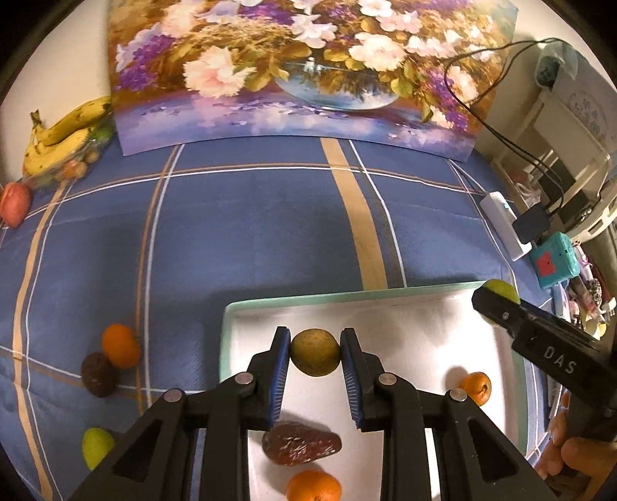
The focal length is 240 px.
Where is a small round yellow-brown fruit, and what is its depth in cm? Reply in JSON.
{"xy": [313, 350], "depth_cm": 10.9}
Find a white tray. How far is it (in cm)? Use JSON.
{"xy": [427, 334], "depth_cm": 19.6}
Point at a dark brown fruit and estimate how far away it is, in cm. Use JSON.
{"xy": [290, 444], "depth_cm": 11.9}
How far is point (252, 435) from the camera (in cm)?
13.9
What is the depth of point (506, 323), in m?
0.111
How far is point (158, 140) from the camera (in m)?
0.233
